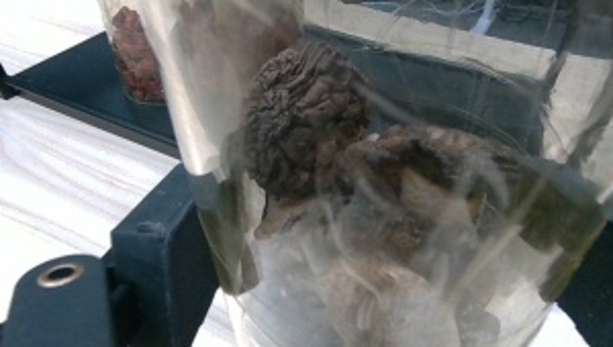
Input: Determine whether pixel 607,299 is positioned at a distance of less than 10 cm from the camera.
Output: yes
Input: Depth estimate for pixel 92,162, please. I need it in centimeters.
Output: 30
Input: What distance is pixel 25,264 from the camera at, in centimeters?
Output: 24
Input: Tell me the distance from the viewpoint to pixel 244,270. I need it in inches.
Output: 3
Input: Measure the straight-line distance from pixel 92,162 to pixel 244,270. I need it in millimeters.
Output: 258
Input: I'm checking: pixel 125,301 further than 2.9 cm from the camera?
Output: yes
